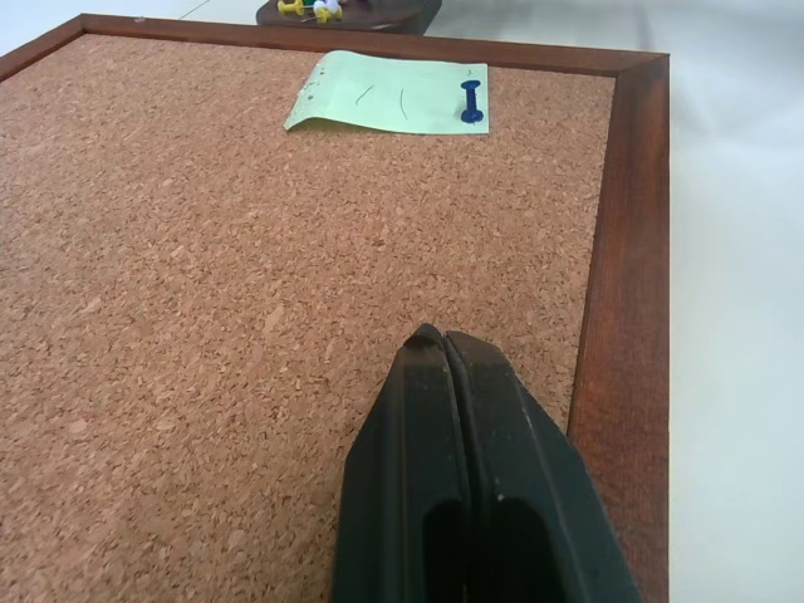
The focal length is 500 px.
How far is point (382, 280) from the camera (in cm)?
12.4
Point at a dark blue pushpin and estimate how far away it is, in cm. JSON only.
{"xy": [472, 113], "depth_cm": 17.1}
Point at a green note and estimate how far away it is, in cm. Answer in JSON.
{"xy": [415, 97], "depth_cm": 18.2}
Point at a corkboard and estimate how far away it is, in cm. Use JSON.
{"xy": [219, 275], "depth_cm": 12.8}
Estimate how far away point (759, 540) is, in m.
0.10
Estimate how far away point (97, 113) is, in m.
0.19
